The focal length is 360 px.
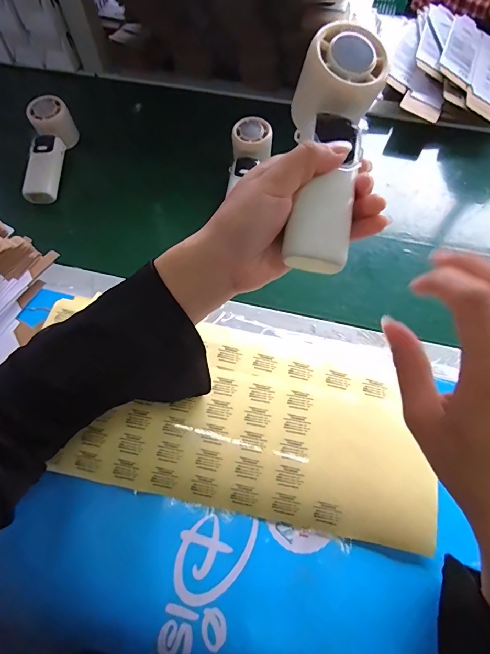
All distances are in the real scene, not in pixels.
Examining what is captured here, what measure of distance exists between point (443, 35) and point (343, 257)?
0.663 metres

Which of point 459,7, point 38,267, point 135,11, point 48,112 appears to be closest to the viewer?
point 38,267

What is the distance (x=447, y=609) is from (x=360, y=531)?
7.4cm

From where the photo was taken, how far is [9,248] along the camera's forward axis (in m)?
0.342

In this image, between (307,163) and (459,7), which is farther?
(459,7)

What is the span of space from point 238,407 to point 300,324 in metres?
0.132

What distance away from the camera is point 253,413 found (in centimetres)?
33.9

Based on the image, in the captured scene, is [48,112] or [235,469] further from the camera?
[48,112]

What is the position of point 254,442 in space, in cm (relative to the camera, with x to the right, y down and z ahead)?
(0.9, 10.6, 32.8)

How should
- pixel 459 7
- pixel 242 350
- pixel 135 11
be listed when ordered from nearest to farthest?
pixel 242 350 < pixel 135 11 < pixel 459 7

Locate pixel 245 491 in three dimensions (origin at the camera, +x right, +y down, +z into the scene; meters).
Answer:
(0.000, 0.145, 0.317)

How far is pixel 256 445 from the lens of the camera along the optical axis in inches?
12.85

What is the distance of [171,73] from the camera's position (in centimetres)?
66.8

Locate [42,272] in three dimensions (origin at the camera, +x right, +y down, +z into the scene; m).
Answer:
(-0.240, -0.064, 0.425)

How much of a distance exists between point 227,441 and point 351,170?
0.799ft

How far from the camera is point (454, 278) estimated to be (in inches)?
6.91

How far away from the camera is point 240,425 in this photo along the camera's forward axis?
33.4 cm

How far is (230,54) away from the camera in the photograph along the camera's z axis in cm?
62.0

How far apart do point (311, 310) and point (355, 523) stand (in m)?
0.233

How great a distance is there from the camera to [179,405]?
0.343m

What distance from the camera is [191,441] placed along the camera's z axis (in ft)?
1.082

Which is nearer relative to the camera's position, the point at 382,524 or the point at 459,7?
the point at 382,524

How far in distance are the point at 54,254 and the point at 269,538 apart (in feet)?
1.275
